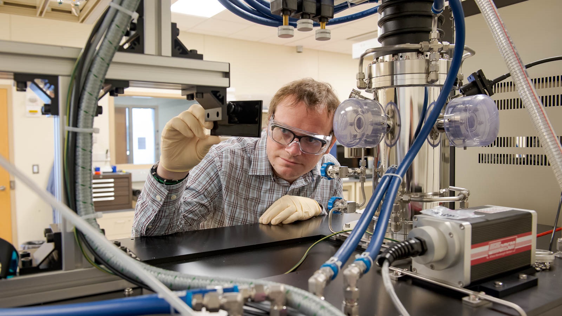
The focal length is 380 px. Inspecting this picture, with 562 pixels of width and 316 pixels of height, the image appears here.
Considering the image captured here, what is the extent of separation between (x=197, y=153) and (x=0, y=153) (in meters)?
0.65

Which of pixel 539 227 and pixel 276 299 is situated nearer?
pixel 276 299

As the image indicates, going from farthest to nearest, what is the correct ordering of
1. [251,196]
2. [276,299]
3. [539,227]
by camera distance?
[251,196] → [539,227] → [276,299]

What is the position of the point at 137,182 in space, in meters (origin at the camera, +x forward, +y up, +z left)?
(4.34, -0.27, 1.64)

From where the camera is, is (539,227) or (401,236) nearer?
(401,236)

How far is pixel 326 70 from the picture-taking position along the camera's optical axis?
231 inches

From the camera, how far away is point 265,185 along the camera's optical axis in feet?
5.53

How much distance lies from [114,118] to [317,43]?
282 cm

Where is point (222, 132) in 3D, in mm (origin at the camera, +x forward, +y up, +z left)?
(715, 47, 109)

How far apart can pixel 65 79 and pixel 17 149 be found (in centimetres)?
392

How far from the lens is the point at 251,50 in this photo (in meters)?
5.15

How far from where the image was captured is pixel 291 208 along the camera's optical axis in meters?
1.18

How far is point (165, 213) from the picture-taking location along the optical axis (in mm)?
1212

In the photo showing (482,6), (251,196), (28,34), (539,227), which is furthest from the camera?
(28,34)

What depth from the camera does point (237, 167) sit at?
65.7 inches

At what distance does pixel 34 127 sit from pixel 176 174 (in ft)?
11.0

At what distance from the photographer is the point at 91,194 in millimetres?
509

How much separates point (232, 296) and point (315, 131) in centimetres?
110

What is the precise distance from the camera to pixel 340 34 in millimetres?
4930

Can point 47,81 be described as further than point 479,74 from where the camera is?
No

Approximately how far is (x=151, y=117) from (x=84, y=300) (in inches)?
187

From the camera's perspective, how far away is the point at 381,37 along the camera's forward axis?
755mm

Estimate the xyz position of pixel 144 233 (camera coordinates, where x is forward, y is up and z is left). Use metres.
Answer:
(1.21, -0.24, 0.43)
